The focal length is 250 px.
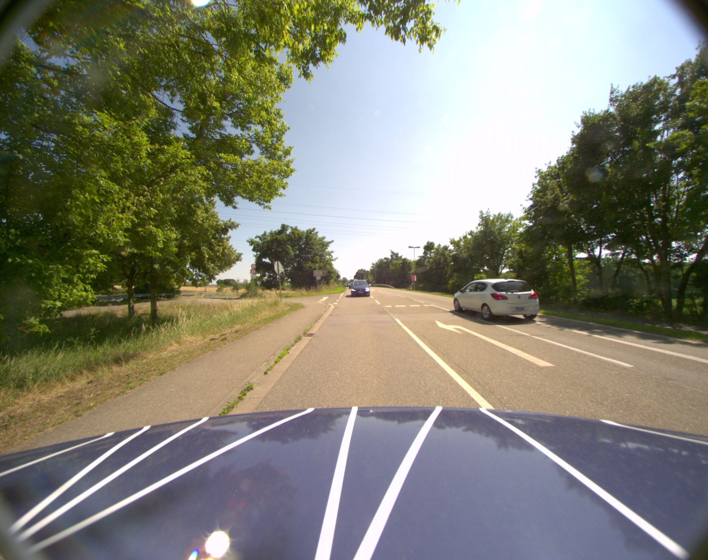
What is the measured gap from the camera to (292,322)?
9865 millimetres

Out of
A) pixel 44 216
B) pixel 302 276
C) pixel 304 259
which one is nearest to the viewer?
pixel 44 216

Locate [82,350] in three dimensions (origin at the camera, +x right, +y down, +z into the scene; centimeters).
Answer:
(-936, 231, 853)

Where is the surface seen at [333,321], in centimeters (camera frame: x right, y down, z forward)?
(-89, 160, 1017)

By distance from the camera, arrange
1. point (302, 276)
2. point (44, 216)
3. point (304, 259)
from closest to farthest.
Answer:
point (44, 216)
point (302, 276)
point (304, 259)

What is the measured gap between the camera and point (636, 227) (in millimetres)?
10939

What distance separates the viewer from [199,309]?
62.9ft

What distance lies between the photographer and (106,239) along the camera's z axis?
4.58 metres

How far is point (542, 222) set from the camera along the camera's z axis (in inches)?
598

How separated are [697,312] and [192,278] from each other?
79.4 ft

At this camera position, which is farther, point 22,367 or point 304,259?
point 304,259

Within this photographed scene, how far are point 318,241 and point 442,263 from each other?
2001cm

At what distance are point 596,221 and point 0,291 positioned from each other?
1943 cm

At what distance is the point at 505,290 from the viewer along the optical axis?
27.7 feet

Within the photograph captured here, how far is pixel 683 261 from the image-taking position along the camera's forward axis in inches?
449

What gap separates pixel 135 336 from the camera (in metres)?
10.9

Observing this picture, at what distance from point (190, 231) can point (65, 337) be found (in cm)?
786

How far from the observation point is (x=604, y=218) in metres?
10.9

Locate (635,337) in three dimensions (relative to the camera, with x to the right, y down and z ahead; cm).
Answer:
(746, 145, 663)

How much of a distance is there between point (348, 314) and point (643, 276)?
15.8 meters

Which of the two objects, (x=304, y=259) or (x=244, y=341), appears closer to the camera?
(x=244, y=341)

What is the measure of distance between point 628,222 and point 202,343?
728 inches

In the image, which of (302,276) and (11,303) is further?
(302,276)
